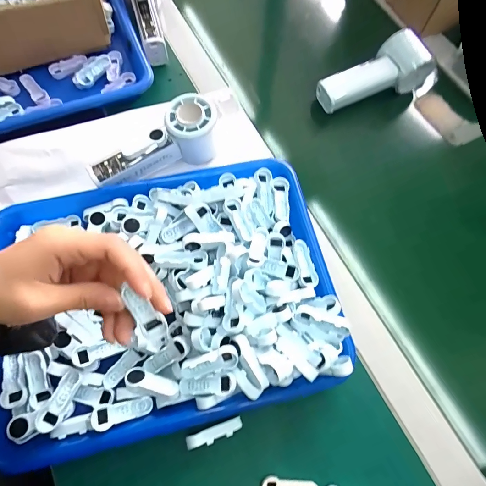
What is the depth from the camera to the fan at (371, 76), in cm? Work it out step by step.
Edges: (325, 113), (427, 49)
True size parallel to the image plane ≈ 16.2 cm
Size in pixels = √((427 − 325)² + (113 − 49)²) = 120 px
Focal length ≈ 330 px
Distance = focal length × true size ÷ size in pixels = 330 × 16.2 ÷ 120 = 44.5 cm
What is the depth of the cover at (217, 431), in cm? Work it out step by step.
Edges: (186, 445), (242, 423)
True size parallel to the image plane ≈ 5.4 cm
Size in pixels = √((242 − 186)² + (445 − 423)²) = 60 px
Distance = focal length × true size ÷ size in pixels = 330 × 5.4 ÷ 60 = 29.7 cm
